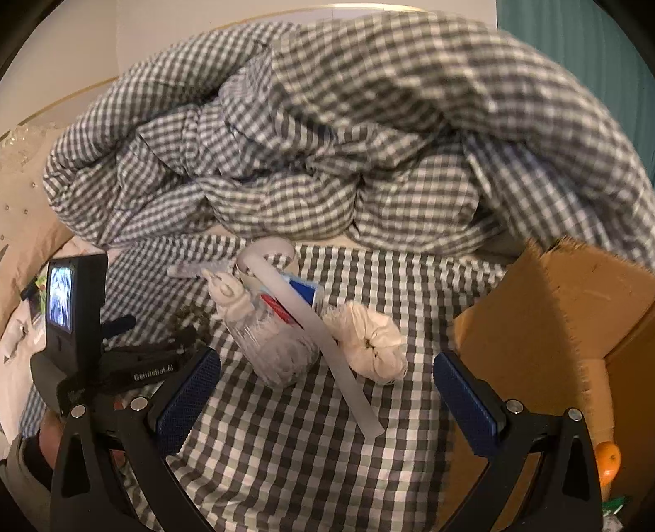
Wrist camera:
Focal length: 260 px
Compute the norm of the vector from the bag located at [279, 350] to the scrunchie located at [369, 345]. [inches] Approx. 3.7 in.
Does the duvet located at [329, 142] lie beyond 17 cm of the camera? Yes.
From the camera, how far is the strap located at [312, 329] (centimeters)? Approx. 25.3 cm.
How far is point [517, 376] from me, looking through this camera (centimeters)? Approx. 12.6 cm.
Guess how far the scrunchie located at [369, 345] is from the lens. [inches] Approx. 10.0 in.
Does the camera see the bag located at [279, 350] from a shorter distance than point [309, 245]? Yes.
